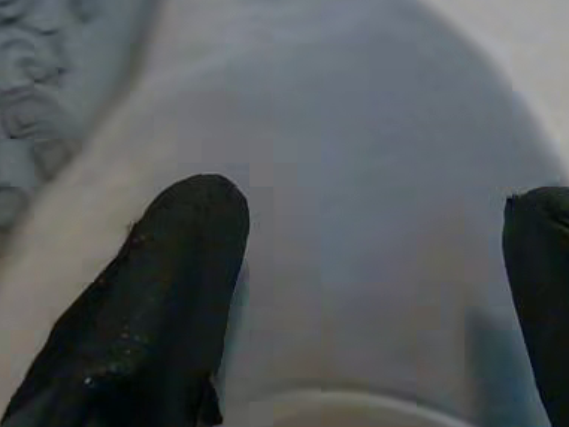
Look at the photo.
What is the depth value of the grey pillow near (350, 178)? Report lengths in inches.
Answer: 6
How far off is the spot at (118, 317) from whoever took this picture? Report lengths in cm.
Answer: 7
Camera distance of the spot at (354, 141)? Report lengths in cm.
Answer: 16
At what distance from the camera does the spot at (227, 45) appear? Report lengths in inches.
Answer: 8
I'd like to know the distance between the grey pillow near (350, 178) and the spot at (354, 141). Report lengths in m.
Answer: 0.02
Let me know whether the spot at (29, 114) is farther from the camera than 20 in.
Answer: Nope.
